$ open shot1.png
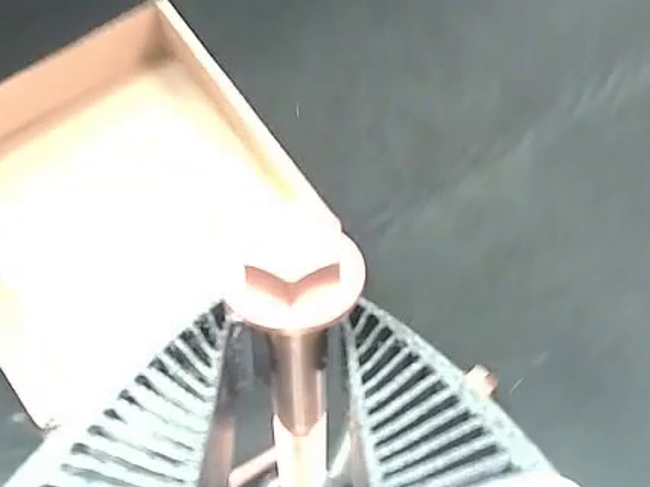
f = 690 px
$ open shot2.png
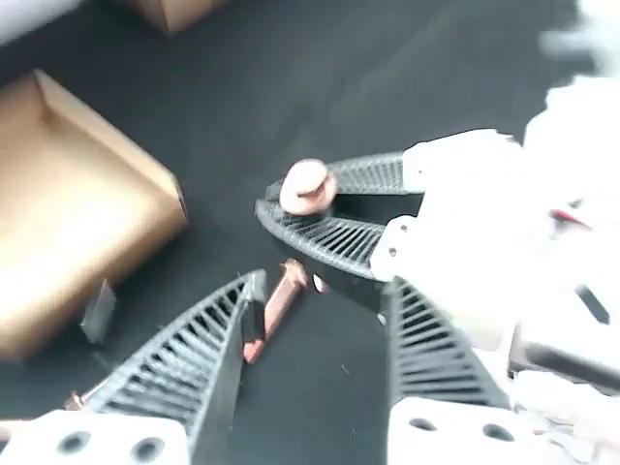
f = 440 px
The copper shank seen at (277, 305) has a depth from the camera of 0.33 meters.
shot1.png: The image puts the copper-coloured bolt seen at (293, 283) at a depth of 0.11 meters.
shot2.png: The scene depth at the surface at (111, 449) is 0.07 meters.
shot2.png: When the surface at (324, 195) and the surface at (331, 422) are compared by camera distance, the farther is the surface at (331, 422).
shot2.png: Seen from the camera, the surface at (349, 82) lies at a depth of 0.46 meters.
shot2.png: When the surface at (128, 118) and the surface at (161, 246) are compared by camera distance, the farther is the surface at (128, 118).
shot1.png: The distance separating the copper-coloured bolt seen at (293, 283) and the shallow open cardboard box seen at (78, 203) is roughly 0.30 meters.
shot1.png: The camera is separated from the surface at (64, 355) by 0.35 meters.
